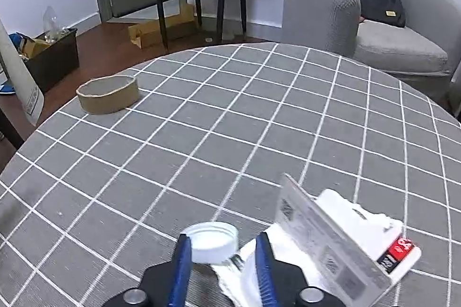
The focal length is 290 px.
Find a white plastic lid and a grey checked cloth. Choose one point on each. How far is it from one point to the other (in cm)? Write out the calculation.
White plastic lid: at (212, 242), depth ≈ 14.5 cm
Grey checked cloth: at (176, 140), depth ≈ 23.0 cm
Offset across the image ≈ 6.8 cm
Depth offset = 23.0 - 14.5 = 8.5 cm
Straight-line distance = √(offset across the image² + depth offset²) = √(6.8² + 8.5²) = 10.9 cm
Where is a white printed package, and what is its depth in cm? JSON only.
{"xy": [341, 248], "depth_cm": 12.3}
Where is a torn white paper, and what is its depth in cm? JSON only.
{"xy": [247, 291], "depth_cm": 13.7}
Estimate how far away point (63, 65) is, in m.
1.37
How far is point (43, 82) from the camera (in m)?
1.28
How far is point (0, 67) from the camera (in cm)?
48.9
